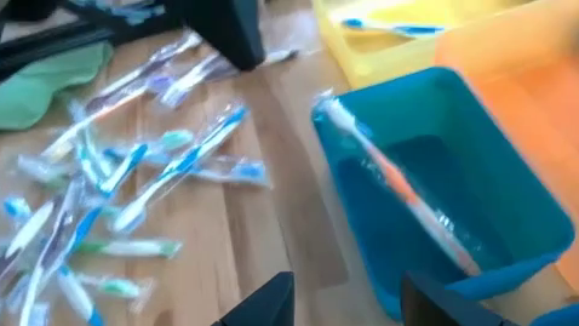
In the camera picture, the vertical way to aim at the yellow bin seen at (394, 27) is up.
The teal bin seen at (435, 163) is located 27 cm from the end effector's fingertips.
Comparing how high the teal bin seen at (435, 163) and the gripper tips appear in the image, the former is higher.
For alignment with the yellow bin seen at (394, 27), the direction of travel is right.
